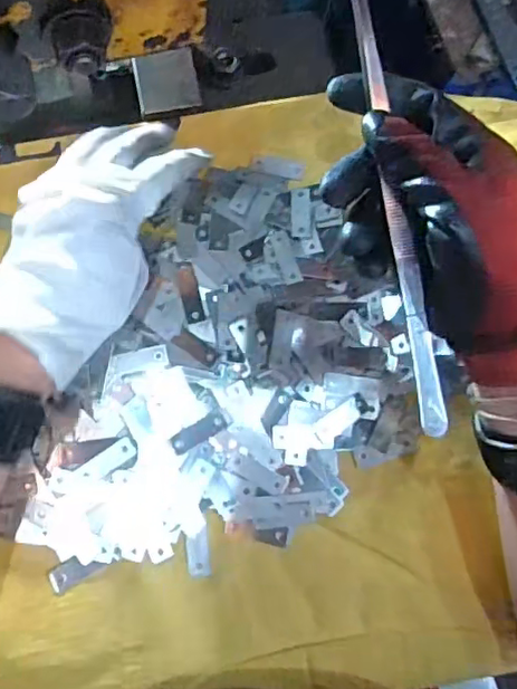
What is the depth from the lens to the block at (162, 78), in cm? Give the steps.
Edges: (159, 52), (173, 116)
True span parallel to the image plane ≈ 4.5 cm
Span in the image = √((173 − 159)² + (116 − 52)²) = 66 px
Focal length ≈ 640 px
Distance from the camera = focal length × true span / span in the image = 640 × 4.5 / 66 = 43.6 cm
